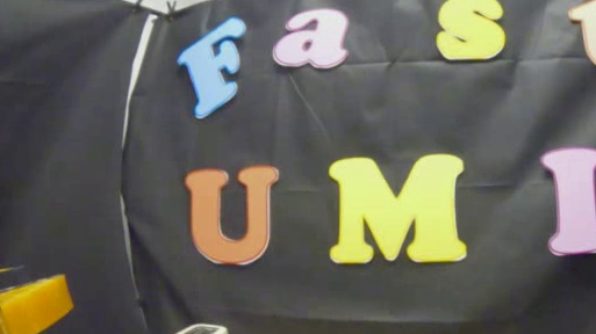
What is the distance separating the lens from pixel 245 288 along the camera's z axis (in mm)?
1001

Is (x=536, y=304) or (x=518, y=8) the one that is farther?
(x=518, y=8)

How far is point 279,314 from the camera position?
958 mm

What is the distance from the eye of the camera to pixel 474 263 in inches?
30.83

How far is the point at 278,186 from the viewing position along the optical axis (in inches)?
40.52

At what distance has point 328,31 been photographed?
1088 millimetres

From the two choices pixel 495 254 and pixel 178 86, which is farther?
pixel 178 86

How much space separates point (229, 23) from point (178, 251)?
0.829 metres

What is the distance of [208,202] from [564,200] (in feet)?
3.192

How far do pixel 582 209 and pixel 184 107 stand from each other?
1204 millimetres

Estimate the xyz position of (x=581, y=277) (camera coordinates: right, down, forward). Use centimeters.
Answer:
(65.9, 29.9, 65.6)

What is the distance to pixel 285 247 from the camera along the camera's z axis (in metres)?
0.984

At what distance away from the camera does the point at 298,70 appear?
1.094 m

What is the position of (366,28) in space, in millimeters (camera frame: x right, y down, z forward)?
(166, -477, 1051)

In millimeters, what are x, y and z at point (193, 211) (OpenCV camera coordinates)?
(-329, 135, 1095)

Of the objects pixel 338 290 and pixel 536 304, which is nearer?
pixel 536 304

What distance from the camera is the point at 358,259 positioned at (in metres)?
0.901

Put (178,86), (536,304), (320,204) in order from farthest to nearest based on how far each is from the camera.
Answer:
(178,86)
(320,204)
(536,304)

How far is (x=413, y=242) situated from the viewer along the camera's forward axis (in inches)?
33.94

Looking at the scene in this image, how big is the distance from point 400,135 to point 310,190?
286 mm

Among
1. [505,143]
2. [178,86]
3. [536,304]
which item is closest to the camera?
[536,304]

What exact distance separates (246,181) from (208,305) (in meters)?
0.427

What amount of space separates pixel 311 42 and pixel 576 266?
103.8 centimetres
